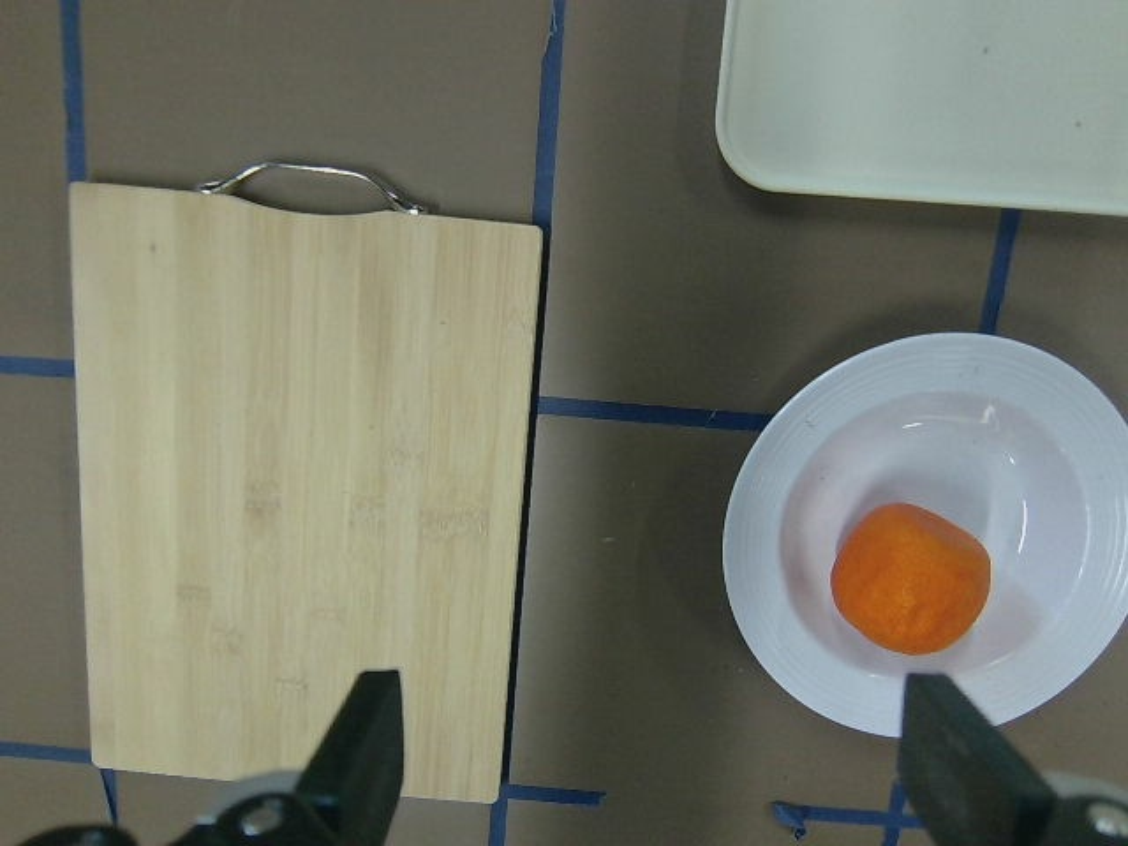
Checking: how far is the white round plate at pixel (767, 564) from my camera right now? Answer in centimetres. 43.6 cm.
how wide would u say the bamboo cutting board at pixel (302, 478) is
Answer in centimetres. 24.2 cm.
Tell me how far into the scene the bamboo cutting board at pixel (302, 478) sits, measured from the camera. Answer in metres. 0.447 m.
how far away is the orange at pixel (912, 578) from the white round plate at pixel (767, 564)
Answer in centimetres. 7.2 cm.
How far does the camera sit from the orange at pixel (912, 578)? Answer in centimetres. 39.7 cm.
